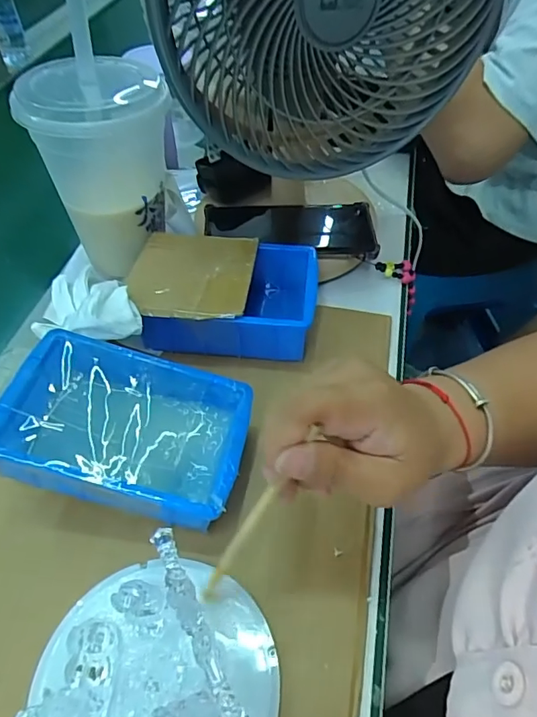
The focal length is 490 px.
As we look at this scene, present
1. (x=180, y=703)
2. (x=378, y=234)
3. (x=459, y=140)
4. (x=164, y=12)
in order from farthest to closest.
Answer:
(x=378, y=234), (x=459, y=140), (x=164, y=12), (x=180, y=703)

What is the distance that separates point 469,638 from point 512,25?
537 millimetres

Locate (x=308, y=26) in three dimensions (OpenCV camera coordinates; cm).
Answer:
(2.5, -20.3, 30.3)

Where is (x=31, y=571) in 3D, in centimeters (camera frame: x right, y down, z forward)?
(-15.0, 13.4, 31.3)

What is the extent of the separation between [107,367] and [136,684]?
0.18 metres

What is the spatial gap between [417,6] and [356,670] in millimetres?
405

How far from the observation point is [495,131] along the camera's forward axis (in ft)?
1.55

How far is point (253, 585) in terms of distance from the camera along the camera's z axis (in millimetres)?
303

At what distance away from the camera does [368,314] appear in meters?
0.45

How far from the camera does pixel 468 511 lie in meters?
0.41

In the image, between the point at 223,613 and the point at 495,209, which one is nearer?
the point at 223,613

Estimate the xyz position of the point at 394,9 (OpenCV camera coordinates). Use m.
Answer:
(0.080, -0.221, 0.313)

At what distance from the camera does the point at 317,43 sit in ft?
1.02

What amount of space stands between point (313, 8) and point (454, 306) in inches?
29.46

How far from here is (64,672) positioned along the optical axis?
0.852ft

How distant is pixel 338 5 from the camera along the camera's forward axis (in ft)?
0.98

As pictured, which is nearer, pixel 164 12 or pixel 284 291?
pixel 164 12

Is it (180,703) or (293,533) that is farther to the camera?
(293,533)

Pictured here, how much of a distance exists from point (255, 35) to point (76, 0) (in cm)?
14.7

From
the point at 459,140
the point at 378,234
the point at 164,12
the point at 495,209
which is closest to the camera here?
the point at 164,12

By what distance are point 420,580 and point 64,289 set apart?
0.38 metres

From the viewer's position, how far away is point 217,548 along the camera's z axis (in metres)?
0.32

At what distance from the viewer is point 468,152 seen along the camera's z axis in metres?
0.48
